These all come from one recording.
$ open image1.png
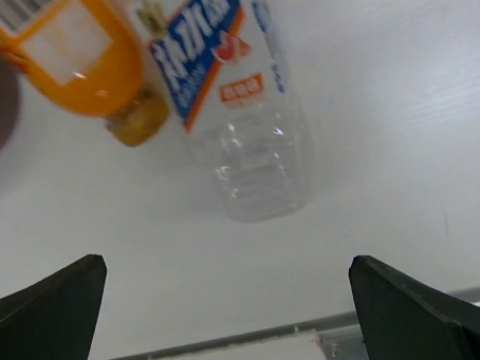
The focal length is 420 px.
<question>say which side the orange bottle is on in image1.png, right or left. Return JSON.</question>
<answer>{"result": "left"}</answer>
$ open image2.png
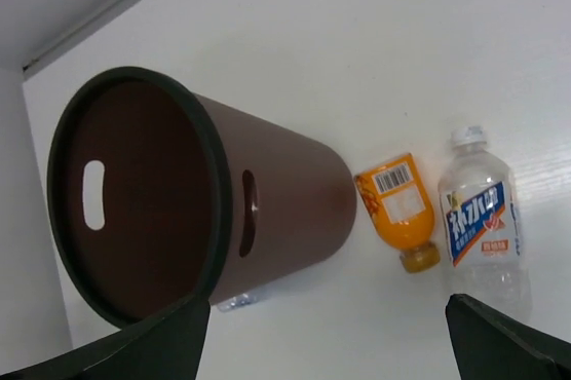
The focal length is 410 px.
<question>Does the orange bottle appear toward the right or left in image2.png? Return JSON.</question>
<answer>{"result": "right"}</answer>
